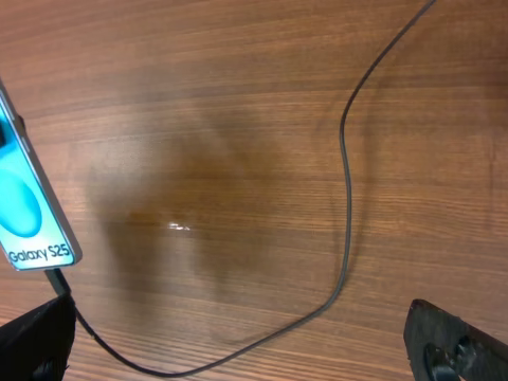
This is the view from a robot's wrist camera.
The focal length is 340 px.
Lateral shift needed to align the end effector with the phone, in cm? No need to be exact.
15 left
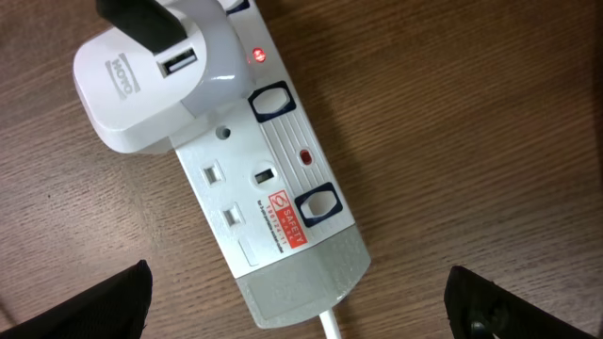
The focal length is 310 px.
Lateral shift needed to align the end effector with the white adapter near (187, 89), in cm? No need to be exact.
4 left
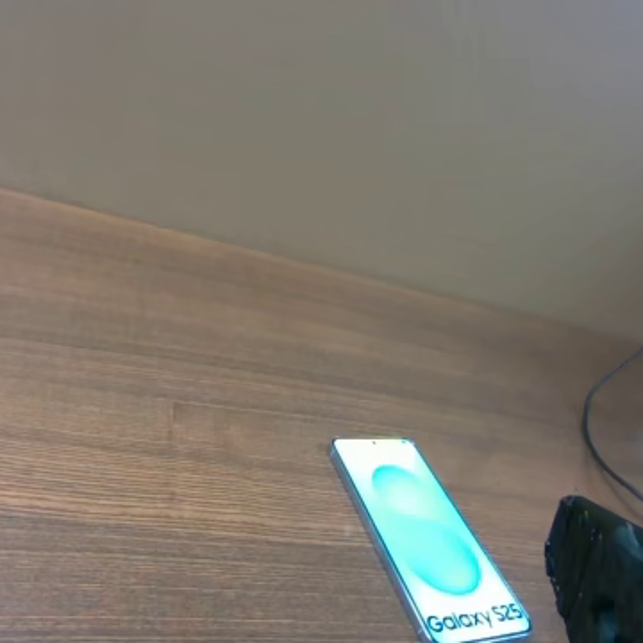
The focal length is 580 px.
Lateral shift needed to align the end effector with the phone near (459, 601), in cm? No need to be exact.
10 right
